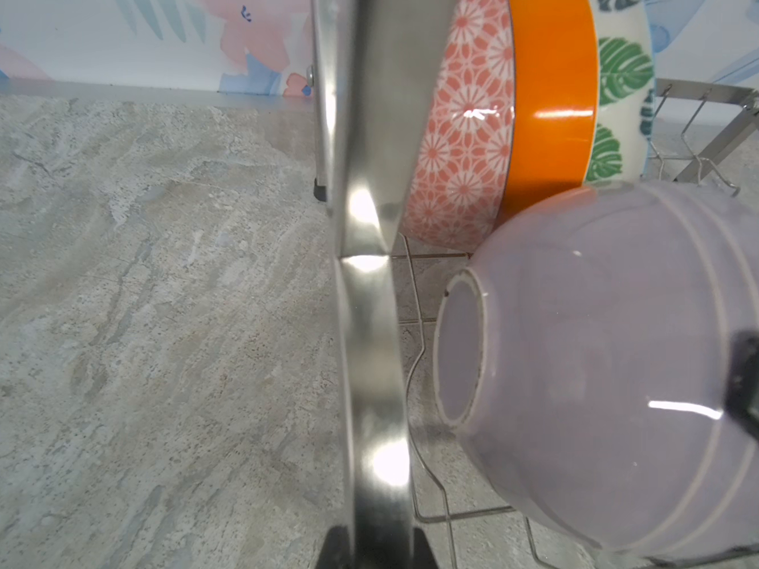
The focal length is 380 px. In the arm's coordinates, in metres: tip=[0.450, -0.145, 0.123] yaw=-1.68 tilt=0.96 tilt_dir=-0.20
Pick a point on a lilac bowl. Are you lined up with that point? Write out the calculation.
Lilac bowl: at (599, 308)
Going straight down, the gripper lands at: (380, 549)
Offset right in the picture ~ 0.051 m
Offset up in the picture ~ 0.050 m
Picture right, in the arm's axes = (cos(yaw), sin(yaw)) = (cos(-1.68), sin(-1.68)) = (-0.109, -0.994)
Picture up, in the arm's axes = (-sin(yaw), cos(yaw)) = (0.994, -0.109)
Move = offset right * picture right + offset up * picture up = 0.051 * (-0.109, -0.994) + 0.050 * (0.994, -0.109) = (0.044, -0.056) m
Goal = tip + move = (0.450, -0.145) + (0.044, -0.056) = (0.494, -0.201) m
Length of the move = sqrt(0.044**2 + (-0.056)**2) = 0.071 m
Lined up (within 0.02 m)? 0.071 >= 0.02, so no
